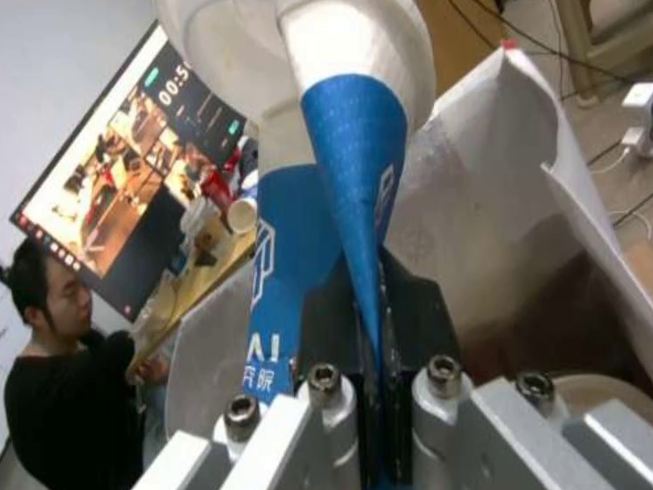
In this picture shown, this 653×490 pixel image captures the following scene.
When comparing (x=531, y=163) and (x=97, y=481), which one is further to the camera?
(x=97, y=481)

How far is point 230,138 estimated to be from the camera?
4.413 ft

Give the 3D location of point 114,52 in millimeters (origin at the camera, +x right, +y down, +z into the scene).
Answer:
(-1790, -1223, 3588)

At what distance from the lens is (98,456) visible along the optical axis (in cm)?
141.9

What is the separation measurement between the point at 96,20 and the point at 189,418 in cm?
398.3

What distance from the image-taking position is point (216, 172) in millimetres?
1214

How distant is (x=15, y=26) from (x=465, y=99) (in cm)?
363.1

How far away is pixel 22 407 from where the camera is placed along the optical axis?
131.7 cm

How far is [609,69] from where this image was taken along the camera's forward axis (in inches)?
58.39

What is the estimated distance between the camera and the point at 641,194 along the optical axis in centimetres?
123.7

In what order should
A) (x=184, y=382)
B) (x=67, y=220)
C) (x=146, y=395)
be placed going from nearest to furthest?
(x=184, y=382) < (x=67, y=220) < (x=146, y=395)

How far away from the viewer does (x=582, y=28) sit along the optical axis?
1437mm

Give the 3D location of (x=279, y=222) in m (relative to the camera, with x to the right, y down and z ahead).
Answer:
(-0.018, -0.007, 0.168)

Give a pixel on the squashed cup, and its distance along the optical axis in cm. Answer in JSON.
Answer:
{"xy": [338, 177], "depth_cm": 12.6}

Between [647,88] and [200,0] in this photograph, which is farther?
[647,88]

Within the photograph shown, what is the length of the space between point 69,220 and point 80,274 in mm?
109

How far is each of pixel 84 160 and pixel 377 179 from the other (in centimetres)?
122.1

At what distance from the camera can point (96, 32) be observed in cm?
349.9
